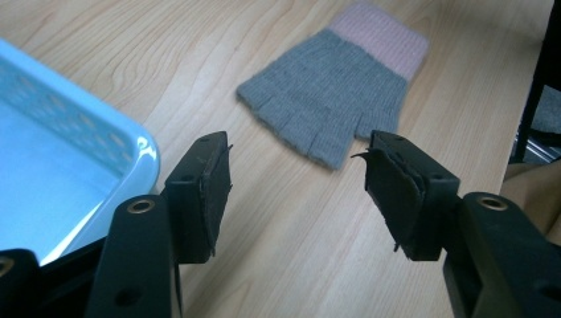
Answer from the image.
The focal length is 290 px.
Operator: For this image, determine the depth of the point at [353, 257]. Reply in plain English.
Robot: In camera coordinates, the point at [353, 257] has a depth of 0.183 m.
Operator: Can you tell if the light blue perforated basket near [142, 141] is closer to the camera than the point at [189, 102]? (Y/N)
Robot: Y
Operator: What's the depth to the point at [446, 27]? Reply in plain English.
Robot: The camera depth at the point at [446, 27] is 0.289 m.
